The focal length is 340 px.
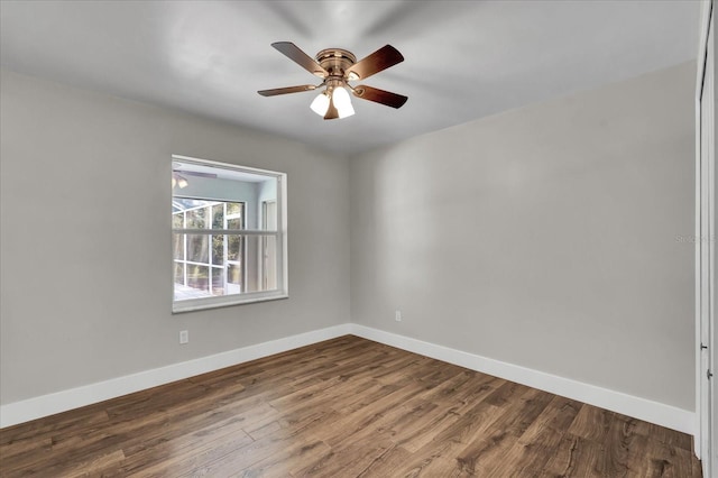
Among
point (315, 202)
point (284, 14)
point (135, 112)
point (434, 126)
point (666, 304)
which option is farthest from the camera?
point (315, 202)

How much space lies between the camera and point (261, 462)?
200cm

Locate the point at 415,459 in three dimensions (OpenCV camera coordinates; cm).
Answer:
(34, 132, 204)

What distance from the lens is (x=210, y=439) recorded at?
2232 mm

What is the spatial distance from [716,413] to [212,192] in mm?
3756

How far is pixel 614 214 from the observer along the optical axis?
2576 millimetres

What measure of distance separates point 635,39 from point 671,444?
252cm

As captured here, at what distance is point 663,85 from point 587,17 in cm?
105

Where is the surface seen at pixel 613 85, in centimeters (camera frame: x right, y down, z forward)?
(193, -116, 258)

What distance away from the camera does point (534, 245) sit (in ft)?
9.84

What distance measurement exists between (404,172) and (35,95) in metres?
3.33

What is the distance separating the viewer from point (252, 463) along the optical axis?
1989mm

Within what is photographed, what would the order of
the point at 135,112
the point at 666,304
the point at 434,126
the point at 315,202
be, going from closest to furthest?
the point at 666,304
the point at 135,112
the point at 434,126
the point at 315,202

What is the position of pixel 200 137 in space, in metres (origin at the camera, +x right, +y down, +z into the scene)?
(-1.56, -1.00, 3.34)

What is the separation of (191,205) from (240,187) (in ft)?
1.96

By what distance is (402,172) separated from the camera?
4086 millimetres

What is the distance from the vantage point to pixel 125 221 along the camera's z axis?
290 cm

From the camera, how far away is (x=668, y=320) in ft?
7.73

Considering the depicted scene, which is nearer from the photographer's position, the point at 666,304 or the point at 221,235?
the point at 666,304

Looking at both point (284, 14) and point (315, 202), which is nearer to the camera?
point (284, 14)

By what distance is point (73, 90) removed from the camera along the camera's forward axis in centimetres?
267

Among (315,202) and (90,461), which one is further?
(315,202)

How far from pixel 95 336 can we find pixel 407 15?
324 cm
